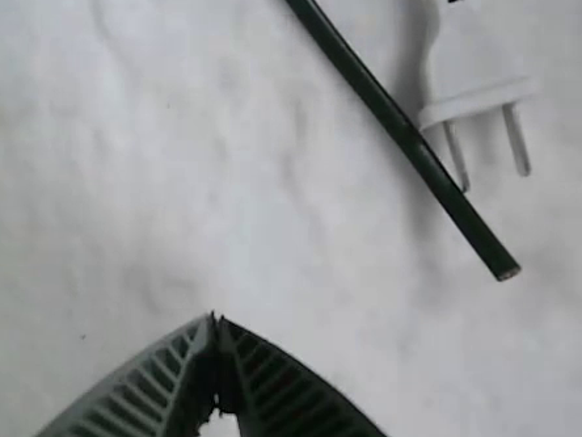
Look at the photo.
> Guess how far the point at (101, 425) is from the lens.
9.2cm or so.
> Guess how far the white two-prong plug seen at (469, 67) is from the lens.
13.0cm or so.
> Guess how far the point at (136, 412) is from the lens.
9.6cm or so.
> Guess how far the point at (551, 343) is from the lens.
13.9cm or so.
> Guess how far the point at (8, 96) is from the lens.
14.1cm or so.
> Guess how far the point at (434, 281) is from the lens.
13.9cm or so.
